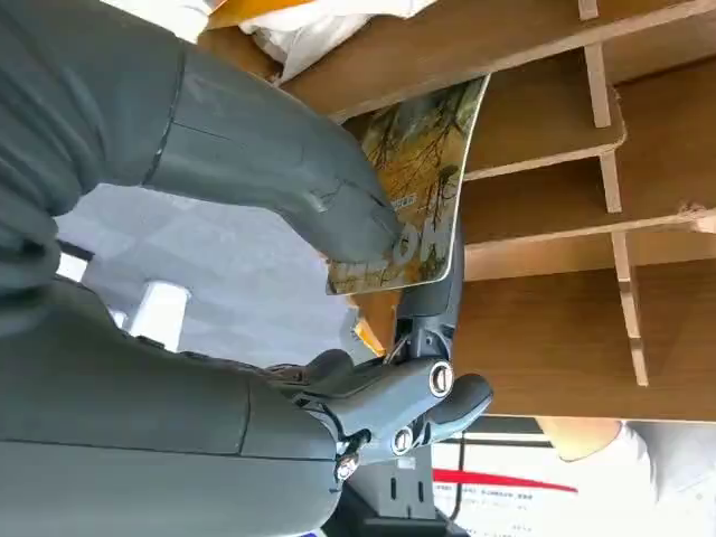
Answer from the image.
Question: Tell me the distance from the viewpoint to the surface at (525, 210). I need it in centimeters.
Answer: About 15.9 cm.

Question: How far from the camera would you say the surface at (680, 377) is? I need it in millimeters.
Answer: About 187 mm.

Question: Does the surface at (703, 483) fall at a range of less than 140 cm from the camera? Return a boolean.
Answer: True

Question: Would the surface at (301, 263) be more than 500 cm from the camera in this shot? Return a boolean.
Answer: False

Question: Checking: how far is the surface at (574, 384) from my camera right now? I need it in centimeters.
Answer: About 21.5 cm.

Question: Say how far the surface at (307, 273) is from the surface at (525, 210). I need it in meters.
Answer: About 2.382 m.

